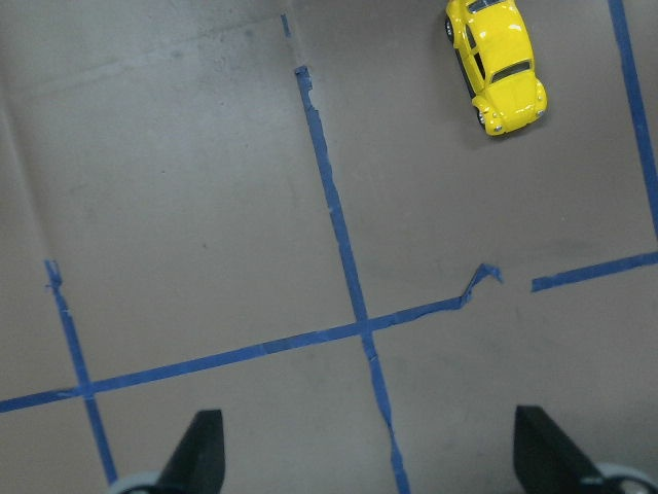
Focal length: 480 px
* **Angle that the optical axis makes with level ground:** 83 degrees
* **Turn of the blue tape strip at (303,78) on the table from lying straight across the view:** 76 degrees
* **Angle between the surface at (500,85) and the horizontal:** 9 degrees
